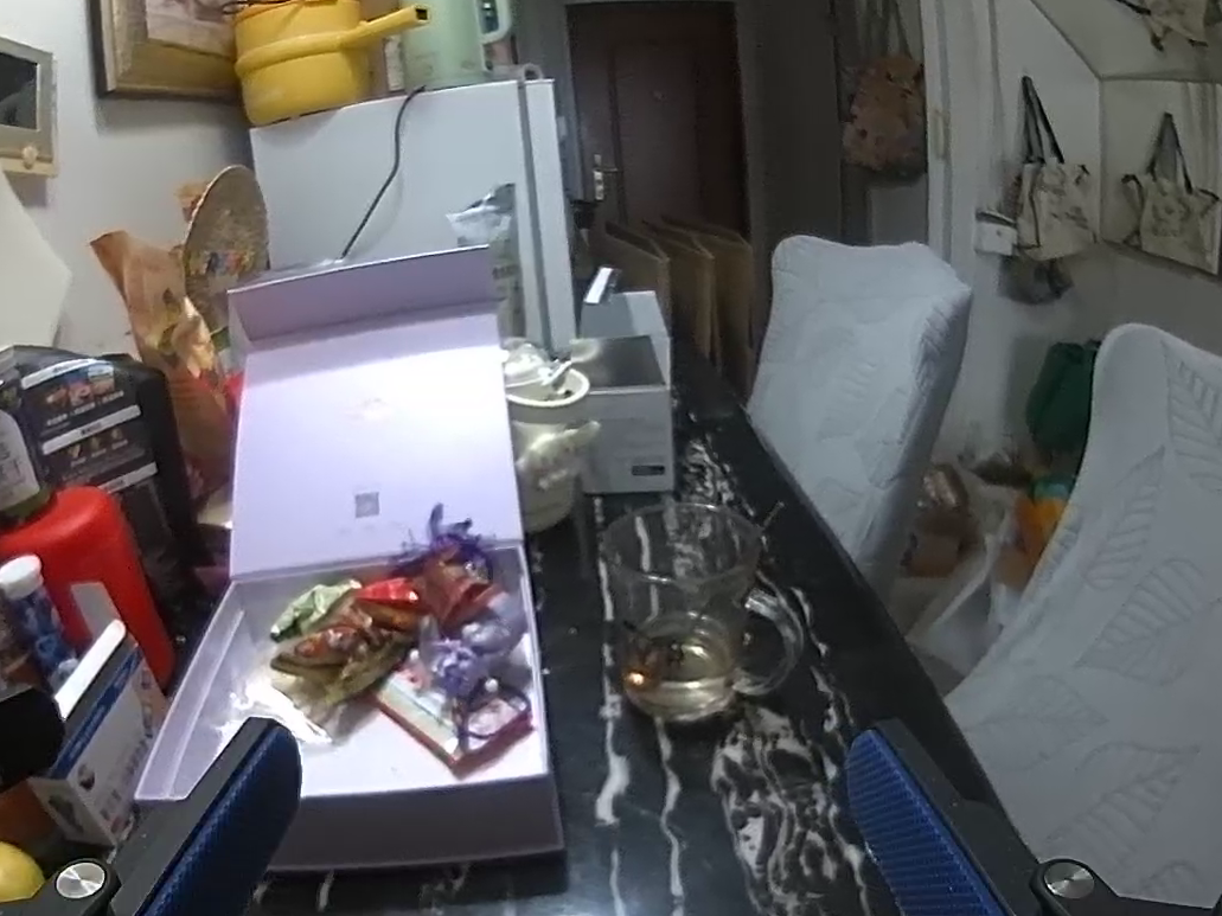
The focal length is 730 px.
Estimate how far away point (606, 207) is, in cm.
382.9
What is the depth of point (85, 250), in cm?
70.6
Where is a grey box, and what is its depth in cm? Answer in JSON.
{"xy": [633, 459], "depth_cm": 69.1}
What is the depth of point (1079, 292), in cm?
180.9
